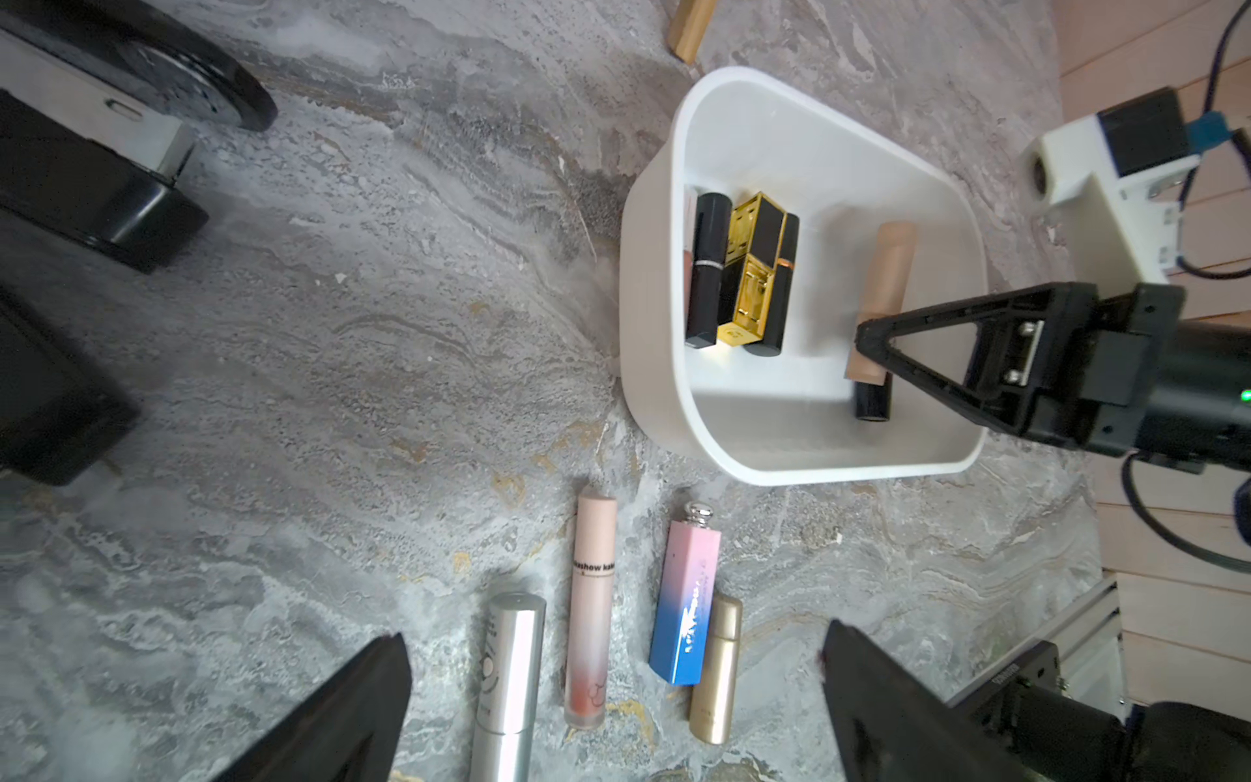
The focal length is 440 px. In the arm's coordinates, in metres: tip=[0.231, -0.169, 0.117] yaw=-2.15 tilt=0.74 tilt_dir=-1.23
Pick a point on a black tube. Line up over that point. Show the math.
Black tube: pixel (873, 399)
Going straight down, the gripper lands at: (495, 548)
Error right in the picture ≈ 0.241 m
Error up in the picture ≈ 0.069 m
Picture right, in the arm's axes = (cos(yaw), sin(yaw)) = (cos(-2.15), sin(-2.15)) = (-0.547, -0.837)
Picture up, in the arm's axes = (-sin(yaw), cos(yaw)) = (0.837, -0.547)
Move = error right × picture right + error up × picture up = 0.241 × (-0.547, -0.837) + 0.069 × (0.837, -0.547) = (-0.074, -0.239) m
Goal = tip + move = (0.231, -0.169) + (-0.074, -0.239) = (0.157, -0.408) m
Length of the move = √((-0.074)² + (-0.239)²) = 0.250 m
Lined up to begin with (within 0.02 m)? 0.250 ≥ 0.02, so no
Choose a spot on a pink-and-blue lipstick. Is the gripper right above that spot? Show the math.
Pink-and-blue lipstick: pixel (684, 603)
Going straight down, the gripper lands at: (495, 548)
Error right in the picture ≈ 0.088 m
Error up in the picture ≈ -0.030 m
Picture right, in the arm's axes = (cos(yaw), sin(yaw)) = (cos(-2.15), sin(-2.15)) = (-0.547, -0.837)
Picture up, in the arm's axes = (-sin(yaw), cos(yaw)) = (0.837, -0.547)
Move = error right × picture right + error up × picture up = 0.088 × (-0.547, -0.837) + (-0.030) × (0.837, -0.547) = (-0.073, -0.057) m
Goal = tip + move = (0.231, -0.169) + (-0.073, -0.057) = (0.158, -0.226) m
Length of the move = √((-0.073)² + (-0.057)²) = 0.093 m
Lined up (within 0.02 m)? 0.093 ≥ 0.02, so no
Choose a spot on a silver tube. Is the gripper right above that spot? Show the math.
Silver tube: pixel (508, 678)
Going straight down, the gripper lands at: (495, 548)
Error right in the picture ≈ 0.001 m
Error up in the picture ≈ -0.042 m
Picture right, in the arm's axes = (cos(yaw), sin(yaw)) = (cos(-2.15), sin(-2.15)) = (-0.547, -0.837)
Picture up, in the arm's axes = (-sin(yaw), cos(yaw)) = (0.837, -0.547)
Move = error right × picture right + error up × picture up = 0.001 × (-0.547, -0.837) + (-0.042) × (0.837, -0.547) = (-0.036, 0.022) m
Goal = tip + move = (0.231, -0.169) + (-0.036, 0.022) = (0.195, -0.147) m
Length of the move = √((-0.036)² + 0.022²) = 0.042 m
Lined up (within 0.02 m)? 0.042 ≥ 0.02, so no
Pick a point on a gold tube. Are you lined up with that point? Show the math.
Gold tube: pixel (718, 670)
Going straight down, the gripper lands at: (495, 548)
Error right in the picture ≈ 0.110 m
Error up in the picture ≈ -0.066 m
Picture right, in the arm's axes = (cos(yaw), sin(yaw)) = (cos(-2.15), sin(-2.15)) = (-0.547, -0.837)
Picture up, in the arm's axes = (-sin(yaw), cos(yaw)) = (0.837, -0.547)
Move = error right × picture right + error up × picture up = 0.110 × (-0.547, -0.837) + (-0.066) × (0.837, -0.547) = (-0.115, -0.056) m
Goal = tip + move = (0.231, -0.169) + (-0.115, -0.056) = (0.116, -0.225) m
Length of the move = √((-0.115)² + (-0.056)²) = 0.128 m
Lined up (within 0.02 m)? 0.128 ≥ 0.02, so no
